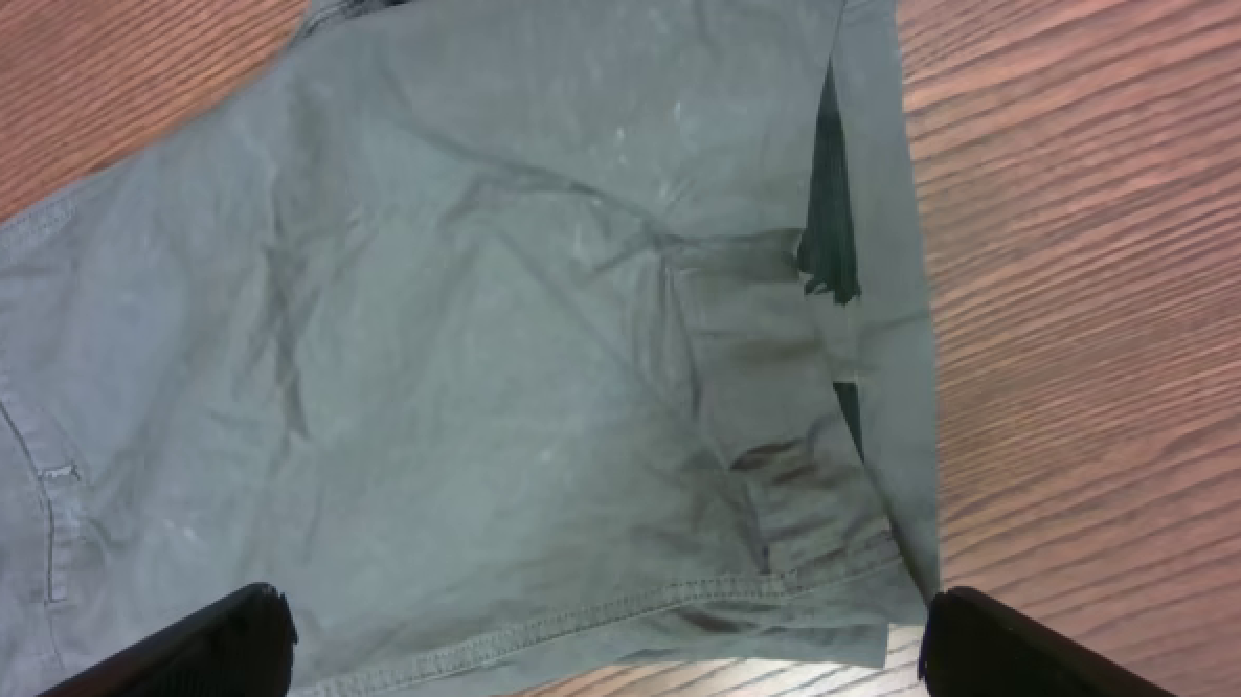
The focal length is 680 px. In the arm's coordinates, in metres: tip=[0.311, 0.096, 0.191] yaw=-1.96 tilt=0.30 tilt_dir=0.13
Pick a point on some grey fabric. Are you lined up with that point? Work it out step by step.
Grey fabric: at (388, 358)
Going straight down, the gripper lands at: (679, 383)
Gap right in the image ≈ -0.134 m
Gap up in the image ≈ 0.005 m
Image right, in the arm's axes = (cos(yaw), sin(yaw)) = (cos(-1.96), sin(-1.96)) = (-0.379, -0.925)
Image up, in the arm's axes = (-sin(yaw), cos(yaw)) = (0.925, -0.379)
Move = gap right × image right + gap up × image up = -0.134 × (-0.379, -0.925) + 0.005 × (0.925, -0.379) = (0.055, 0.122) m
New position = tip + move = (0.311, 0.096) + (0.055, 0.122) = (0.366, 0.218) m
Distance to move = √(0.055² + 0.122²) = 0.134 m
Lined up (within 0.02 m)? 0.134 ≥ 0.02, so no
